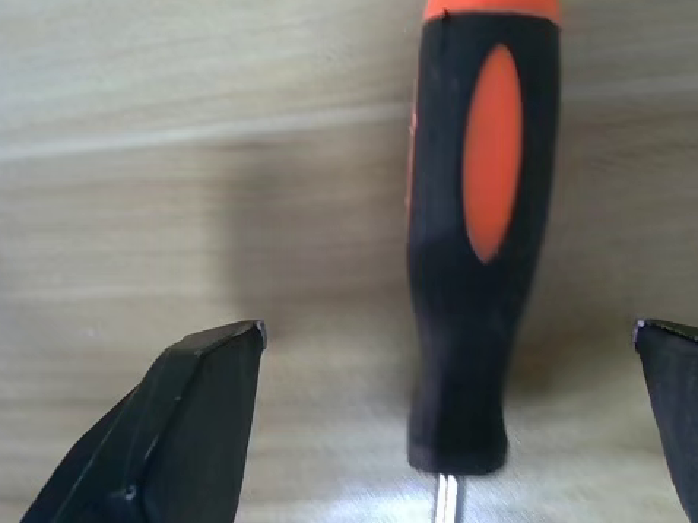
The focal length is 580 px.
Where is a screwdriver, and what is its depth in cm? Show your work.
Position in the image: (486, 92)
Edges: (411, 284), (526, 295)
Span in pixels = √((526 − 411)² + (295 − 284)²) = 116 px
True span ≈ 1.9 cm
Depth = focal length × true span ÷ span in pixels = 580 × 1.9 ÷ 116 = 9.5 cm
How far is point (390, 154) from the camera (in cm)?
11.3
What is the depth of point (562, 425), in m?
0.11
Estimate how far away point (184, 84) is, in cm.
11.8
